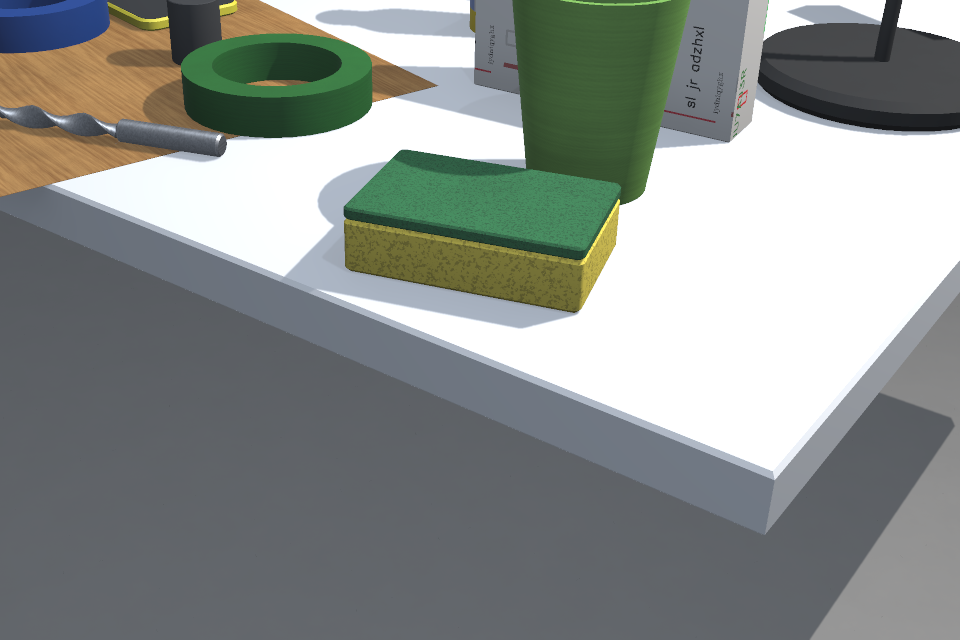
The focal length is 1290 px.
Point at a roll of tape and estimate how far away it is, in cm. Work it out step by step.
Location: (277, 103)
Edges: (183, 87), (371, 83)
Size in pixels = sqrt((371 - 183)**2 + (87 - 83)**2) = 188 px
Physical size ~ 10.7 cm
Depth = focal length * physical size / size in pixels = 1290 * 10.7 / 188 = 73.4 cm
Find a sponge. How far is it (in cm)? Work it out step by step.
Location: (483, 229)
Edges: (344, 207), (612, 250)
Size in pixels = sqrt((612 - 344)**2 + (250 - 207)**2) = 271 px
Physical size ~ 12.5 cm
Depth = focal length * physical size / size in pixels = 1290 * 12.5 / 271 = 59.5 cm
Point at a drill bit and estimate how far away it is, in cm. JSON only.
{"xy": [122, 130], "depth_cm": 70.6}
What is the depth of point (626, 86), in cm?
62.0
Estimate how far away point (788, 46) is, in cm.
83.6
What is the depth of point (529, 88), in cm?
64.1
